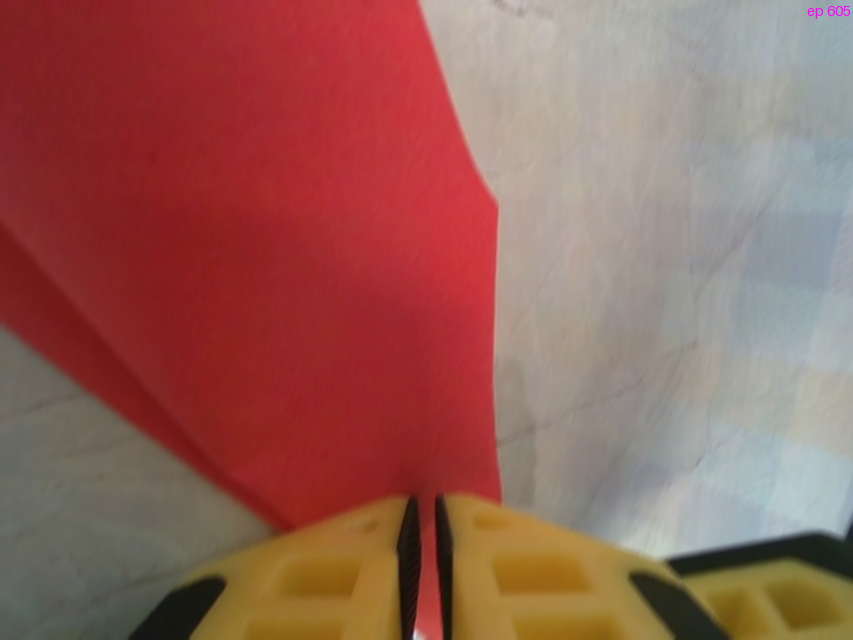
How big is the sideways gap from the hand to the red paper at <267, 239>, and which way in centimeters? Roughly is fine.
left by 2 cm
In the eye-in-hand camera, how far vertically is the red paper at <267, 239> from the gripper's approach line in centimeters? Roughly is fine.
up by 5 cm
